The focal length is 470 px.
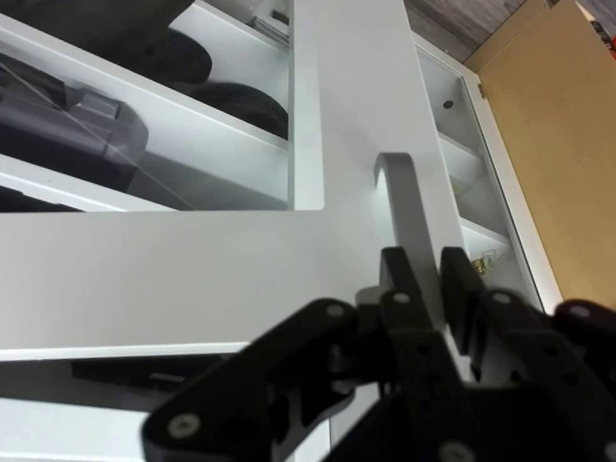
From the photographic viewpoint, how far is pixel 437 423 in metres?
0.074

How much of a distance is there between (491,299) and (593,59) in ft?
3.738

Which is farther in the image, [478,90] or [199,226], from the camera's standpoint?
[478,90]

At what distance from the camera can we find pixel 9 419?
366 mm

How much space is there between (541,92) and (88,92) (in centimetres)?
99.0

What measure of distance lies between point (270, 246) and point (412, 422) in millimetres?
138

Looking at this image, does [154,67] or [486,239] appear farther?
[486,239]

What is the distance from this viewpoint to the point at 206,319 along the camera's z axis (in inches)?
7.40

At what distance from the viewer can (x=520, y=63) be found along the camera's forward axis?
1.206 m

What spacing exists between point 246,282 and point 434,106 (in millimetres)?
1326

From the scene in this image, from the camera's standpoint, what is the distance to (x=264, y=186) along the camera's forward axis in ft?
2.689

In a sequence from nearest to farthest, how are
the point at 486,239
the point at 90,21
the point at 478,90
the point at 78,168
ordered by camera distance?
the point at 78,168 → the point at 90,21 → the point at 486,239 → the point at 478,90

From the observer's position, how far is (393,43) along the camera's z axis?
28.7cm

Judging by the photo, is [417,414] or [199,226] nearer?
[417,414]

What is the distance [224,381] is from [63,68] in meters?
0.638

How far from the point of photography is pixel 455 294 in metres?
0.146

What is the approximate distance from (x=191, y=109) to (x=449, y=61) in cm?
89.3

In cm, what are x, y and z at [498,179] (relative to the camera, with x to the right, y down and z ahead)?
(43.5, -11.8, 104.9)

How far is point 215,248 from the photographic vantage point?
0.673ft

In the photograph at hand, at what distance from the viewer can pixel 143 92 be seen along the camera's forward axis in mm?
652

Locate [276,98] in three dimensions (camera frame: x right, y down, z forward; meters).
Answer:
(-0.064, -0.275, 0.986)

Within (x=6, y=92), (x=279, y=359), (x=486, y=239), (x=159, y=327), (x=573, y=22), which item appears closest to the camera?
(x=279, y=359)

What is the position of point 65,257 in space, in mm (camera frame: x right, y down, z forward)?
(-100, 11, 202)
